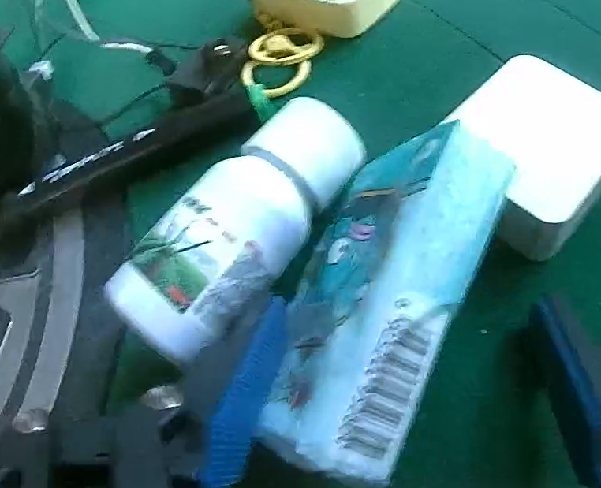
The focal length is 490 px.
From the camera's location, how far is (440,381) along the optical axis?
12.3 cm

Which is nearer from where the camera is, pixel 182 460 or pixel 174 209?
pixel 182 460

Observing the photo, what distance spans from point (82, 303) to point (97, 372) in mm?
27

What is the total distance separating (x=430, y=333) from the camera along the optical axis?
92 mm

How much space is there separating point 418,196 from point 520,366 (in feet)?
0.192

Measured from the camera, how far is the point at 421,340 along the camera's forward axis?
0.091 meters

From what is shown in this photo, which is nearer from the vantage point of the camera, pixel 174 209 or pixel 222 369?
pixel 222 369

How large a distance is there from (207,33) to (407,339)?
19.0 cm

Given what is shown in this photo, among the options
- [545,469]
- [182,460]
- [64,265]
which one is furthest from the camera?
[64,265]

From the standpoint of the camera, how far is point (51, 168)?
18.9 cm

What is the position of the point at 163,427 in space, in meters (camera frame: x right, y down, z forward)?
(-0.024, 0.032, 0.077)

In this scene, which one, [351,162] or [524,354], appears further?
[351,162]

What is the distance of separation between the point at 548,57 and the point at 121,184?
0.588ft

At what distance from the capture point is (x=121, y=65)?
0.738ft

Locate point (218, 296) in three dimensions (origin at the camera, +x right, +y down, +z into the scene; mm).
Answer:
(-21, 13, 122)

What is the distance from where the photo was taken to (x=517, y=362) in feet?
0.391

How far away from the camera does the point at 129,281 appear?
12.1cm

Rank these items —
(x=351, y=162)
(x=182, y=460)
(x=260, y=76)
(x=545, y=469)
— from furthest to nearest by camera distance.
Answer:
1. (x=260, y=76)
2. (x=351, y=162)
3. (x=545, y=469)
4. (x=182, y=460)

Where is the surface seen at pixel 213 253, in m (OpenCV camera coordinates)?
(-0.022, 0.003, 0.122)

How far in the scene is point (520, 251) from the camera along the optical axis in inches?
5.22

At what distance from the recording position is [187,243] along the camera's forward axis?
122mm

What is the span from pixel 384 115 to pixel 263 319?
96mm

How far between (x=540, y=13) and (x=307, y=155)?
5.33 inches
